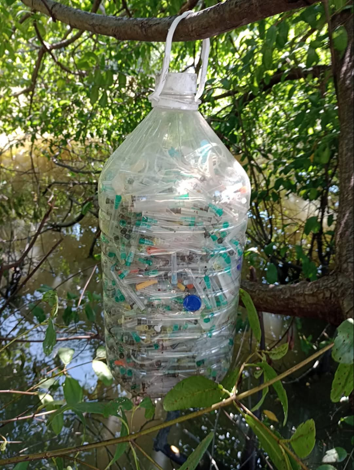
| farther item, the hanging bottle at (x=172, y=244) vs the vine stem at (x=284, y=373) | the hanging bottle |
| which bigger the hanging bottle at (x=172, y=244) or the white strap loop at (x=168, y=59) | the hanging bottle |
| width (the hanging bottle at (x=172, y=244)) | 0.168 m |
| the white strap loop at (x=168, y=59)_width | 0.047 m |
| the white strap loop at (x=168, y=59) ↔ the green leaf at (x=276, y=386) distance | 0.354 m |
